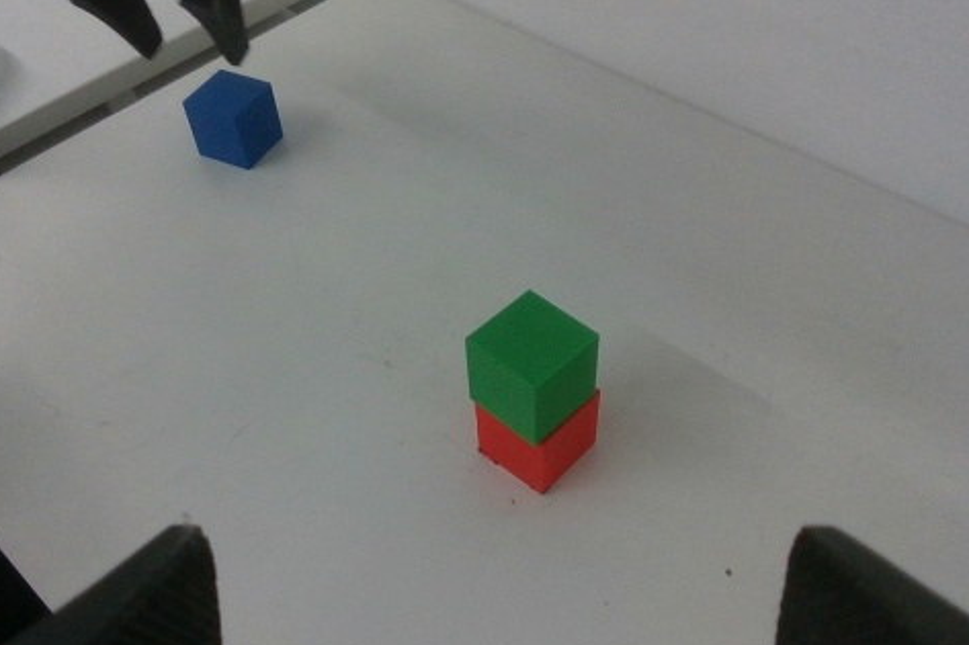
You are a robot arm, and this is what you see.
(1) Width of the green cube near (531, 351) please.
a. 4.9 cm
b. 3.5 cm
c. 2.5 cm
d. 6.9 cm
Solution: d. 6.9 cm
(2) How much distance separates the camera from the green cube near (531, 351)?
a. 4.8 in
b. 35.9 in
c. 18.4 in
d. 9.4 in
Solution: c. 18.4 in
